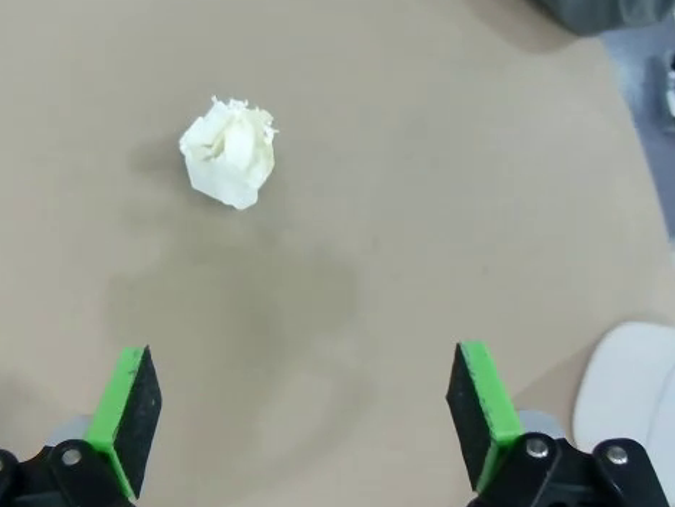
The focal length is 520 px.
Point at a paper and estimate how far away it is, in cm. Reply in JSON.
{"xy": [228, 146], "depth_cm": 29.3}
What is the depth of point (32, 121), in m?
0.309
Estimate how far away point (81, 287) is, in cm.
31.3
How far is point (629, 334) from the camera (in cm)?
37.1
